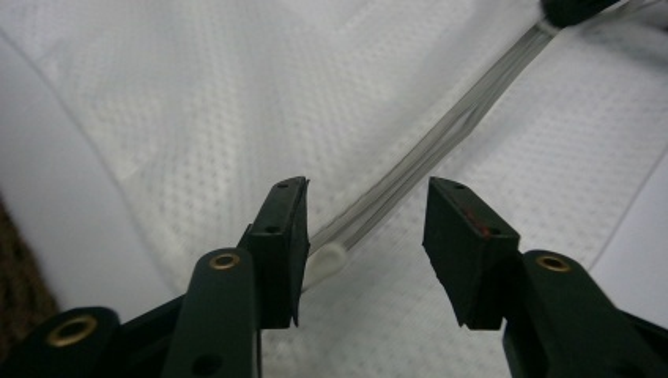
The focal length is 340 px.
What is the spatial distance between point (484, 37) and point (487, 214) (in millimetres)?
179

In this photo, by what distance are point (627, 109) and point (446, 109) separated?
100mm

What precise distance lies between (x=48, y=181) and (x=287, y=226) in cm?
17.8

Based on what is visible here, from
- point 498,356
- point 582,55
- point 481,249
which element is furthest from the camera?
point 582,55

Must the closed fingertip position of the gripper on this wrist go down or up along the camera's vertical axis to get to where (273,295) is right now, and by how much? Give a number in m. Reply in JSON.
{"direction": "down", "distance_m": 0.021}

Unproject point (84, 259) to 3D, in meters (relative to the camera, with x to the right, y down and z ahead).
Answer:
(-0.119, 0.033, 0.161)

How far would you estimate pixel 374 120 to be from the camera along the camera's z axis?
190 millimetres

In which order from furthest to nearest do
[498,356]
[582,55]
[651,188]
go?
[582,55], [651,188], [498,356]

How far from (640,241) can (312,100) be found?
0.176 metres

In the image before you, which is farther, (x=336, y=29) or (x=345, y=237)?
(x=336, y=29)

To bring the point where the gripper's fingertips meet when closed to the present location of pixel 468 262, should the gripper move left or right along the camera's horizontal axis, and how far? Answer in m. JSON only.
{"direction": "right", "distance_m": 0.020}

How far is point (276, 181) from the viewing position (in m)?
0.176

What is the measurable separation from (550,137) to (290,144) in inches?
5.52

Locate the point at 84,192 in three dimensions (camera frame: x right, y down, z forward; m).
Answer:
(-0.131, 0.002, 0.178)

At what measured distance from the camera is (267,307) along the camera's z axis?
0.247ft

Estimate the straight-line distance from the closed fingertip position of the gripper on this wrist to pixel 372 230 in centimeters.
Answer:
5.4

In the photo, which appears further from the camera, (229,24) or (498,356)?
(229,24)

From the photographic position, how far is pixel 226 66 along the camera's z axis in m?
0.215

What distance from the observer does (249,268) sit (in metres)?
0.067

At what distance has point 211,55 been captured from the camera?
220 millimetres

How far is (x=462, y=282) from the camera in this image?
79 millimetres

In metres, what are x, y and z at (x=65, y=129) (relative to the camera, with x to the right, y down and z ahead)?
(-0.157, -0.035, 0.198)

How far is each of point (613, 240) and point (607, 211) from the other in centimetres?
1.5

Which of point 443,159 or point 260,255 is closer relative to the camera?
point 260,255

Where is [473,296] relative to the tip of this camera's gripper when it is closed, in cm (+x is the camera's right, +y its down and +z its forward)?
(2.0, 2.1, -3.7)

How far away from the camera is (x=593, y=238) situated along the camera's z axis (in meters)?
0.157

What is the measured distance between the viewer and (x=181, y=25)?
0.774 ft
